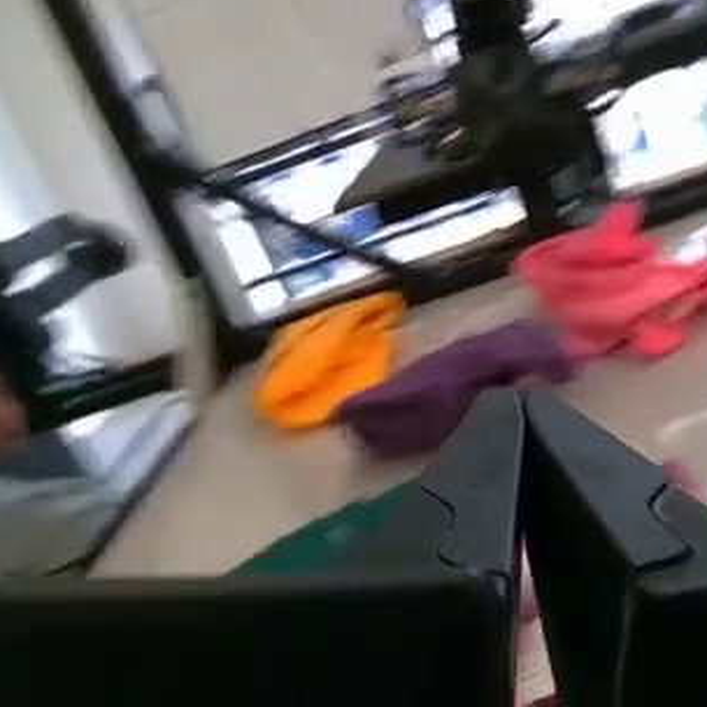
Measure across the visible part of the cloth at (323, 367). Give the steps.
True span: about 12.8 cm
Edges: (254, 395), (392, 340)
Span in the image = sqrt((392 - 254)^2 + (395 - 340)^2) = 149 px
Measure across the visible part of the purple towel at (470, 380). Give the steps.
True span: about 14.0 cm
Edges: (359, 438), (553, 337)
Span in the image = sqrt((553 - 359)^2 + (438 - 337)^2) = 219 px
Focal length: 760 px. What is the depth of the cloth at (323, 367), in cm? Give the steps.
Distance = focal length * true span / span in the image = 760 * 12.8 / 149 = 65.3 cm
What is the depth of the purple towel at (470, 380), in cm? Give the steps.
Distance = focal length * true span / span in the image = 760 * 14.0 / 219 = 48.6 cm
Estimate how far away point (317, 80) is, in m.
2.959
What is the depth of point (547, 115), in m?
0.585
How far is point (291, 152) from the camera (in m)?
3.045
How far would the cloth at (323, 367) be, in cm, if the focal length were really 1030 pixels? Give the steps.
Distance = focal length * true span / span in the image = 1030 * 12.8 / 149 = 88.5 cm
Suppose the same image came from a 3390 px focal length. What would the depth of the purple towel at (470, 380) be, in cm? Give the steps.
Distance = focal length * true span / span in the image = 3390 * 14.0 / 219 = 216.7 cm
